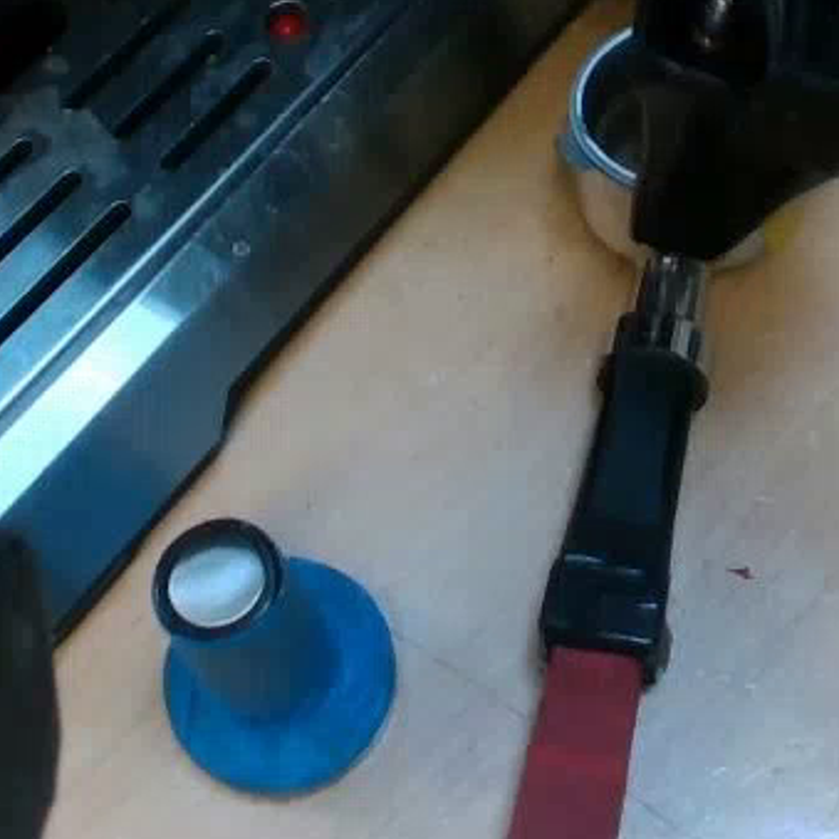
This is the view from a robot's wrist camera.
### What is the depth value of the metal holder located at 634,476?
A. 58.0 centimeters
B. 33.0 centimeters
B. 33.0 centimeters

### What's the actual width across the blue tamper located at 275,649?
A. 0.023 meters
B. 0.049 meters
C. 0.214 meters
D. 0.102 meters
B. 0.049 meters

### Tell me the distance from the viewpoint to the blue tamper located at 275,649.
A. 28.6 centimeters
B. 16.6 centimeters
A. 28.6 centimeters

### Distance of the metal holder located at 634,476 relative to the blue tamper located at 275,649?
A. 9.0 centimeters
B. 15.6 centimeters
A. 9.0 centimeters

